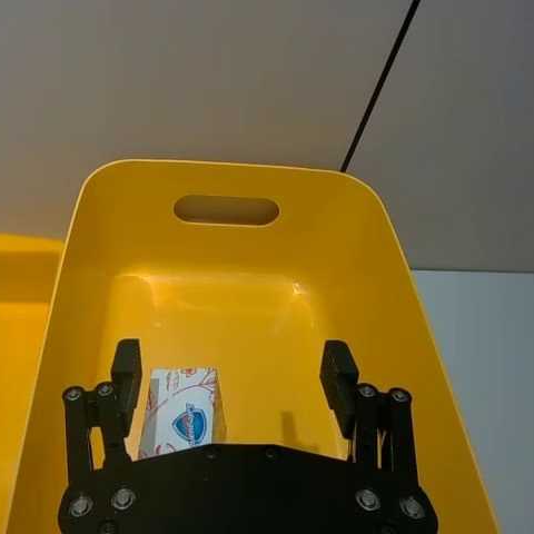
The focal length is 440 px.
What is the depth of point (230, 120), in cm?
28.0
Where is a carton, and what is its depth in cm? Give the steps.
Position in the image: (185, 408)
Endpoints: (145, 414), (222, 410)
Apparent size = sqrt((222 - 145)^2 + (414 - 410)^2) = 77 px
Actual size ≈ 3.8 cm
Depth = focal length * actual size / apparent size = 440 * 3.8 / 77 = 21.7 cm
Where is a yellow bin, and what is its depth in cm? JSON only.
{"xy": [234, 267], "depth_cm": 38.5}
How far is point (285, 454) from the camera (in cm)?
11.7
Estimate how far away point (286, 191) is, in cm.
32.1
